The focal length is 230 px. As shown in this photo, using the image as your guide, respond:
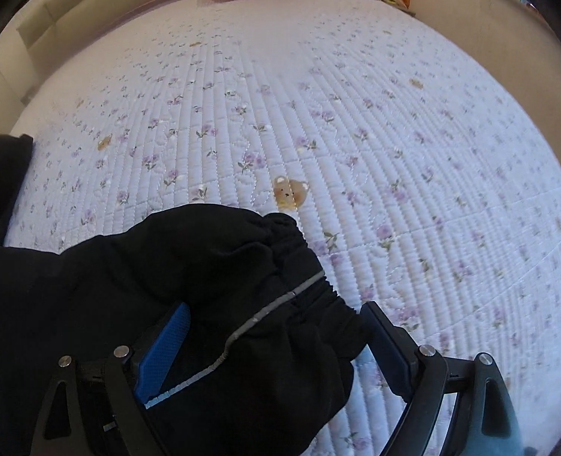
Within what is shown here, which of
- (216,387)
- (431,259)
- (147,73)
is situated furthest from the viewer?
(147,73)

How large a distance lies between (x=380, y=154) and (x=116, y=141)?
11.12 inches

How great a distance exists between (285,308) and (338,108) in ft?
0.650

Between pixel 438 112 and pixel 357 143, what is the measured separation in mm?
155

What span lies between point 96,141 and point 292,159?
25.9cm

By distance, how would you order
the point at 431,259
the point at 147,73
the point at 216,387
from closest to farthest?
the point at 216,387, the point at 431,259, the point at 147,73

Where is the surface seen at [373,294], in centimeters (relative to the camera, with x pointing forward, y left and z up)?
(13.1, -5.7, -4.0)

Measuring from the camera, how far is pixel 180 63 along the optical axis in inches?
11.30

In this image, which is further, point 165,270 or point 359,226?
point 359,226

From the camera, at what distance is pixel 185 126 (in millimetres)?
204

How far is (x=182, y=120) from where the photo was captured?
209mm

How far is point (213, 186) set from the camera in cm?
16.9

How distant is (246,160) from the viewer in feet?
0.587

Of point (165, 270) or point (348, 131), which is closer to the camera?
point (165, 270)

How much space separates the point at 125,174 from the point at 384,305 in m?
0.244

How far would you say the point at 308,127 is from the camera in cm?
19.4

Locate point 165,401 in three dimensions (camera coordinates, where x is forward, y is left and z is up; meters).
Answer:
(0.087, 0.062, -0.092)

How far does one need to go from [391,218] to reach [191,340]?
0.493 ft

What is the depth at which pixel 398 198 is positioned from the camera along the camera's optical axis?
15.9 cm

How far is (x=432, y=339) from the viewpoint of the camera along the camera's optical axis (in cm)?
11.4

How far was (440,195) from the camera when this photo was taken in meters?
0.160

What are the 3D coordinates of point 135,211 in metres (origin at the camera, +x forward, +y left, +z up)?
(0.165, 0.120, 0.016)

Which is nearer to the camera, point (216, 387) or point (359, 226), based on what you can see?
point (216, 387)
